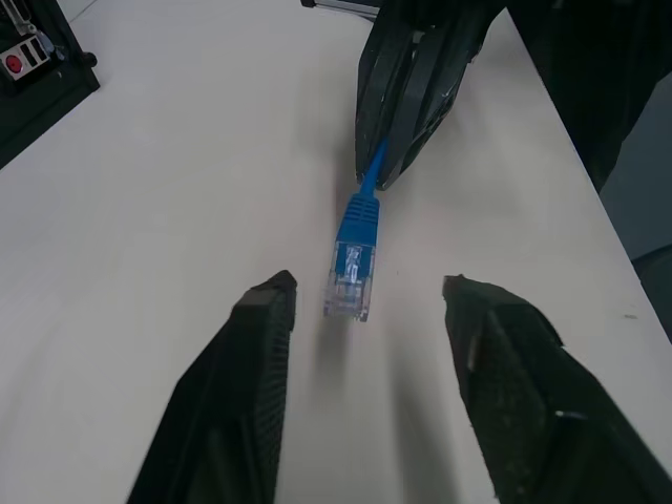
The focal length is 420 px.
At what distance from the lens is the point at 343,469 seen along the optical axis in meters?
0.127

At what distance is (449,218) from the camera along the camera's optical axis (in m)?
0.190

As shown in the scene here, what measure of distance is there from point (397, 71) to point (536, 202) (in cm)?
10.3

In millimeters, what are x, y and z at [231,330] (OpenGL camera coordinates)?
(-19, -14, -77)

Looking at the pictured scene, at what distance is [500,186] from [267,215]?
0.375 feet

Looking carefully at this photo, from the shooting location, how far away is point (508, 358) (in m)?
0.067

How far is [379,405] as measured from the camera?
0.139m

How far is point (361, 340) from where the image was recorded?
0.154 meters

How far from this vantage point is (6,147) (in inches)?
9.42

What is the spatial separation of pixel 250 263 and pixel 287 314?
0.268ft

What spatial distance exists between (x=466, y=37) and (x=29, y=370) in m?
0.197

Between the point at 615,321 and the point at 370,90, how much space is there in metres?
0.124

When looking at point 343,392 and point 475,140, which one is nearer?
point 343,392

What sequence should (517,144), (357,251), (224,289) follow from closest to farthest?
(357,251) < (224,289) < (517,144)

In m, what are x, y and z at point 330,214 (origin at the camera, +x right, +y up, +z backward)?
(-0.003, 0.019, -0.196)

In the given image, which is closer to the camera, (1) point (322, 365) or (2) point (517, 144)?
(1) point (322, 365)

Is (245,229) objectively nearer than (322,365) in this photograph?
No

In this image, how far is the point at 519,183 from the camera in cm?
20.3

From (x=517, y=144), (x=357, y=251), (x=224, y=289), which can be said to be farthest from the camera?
(x=517, y=144)

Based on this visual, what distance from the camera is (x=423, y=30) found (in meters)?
0.141

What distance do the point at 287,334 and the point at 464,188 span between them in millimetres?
135

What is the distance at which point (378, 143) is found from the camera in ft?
0.431

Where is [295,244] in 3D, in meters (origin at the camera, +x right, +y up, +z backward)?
(-0.018, 0.005, -0.186)
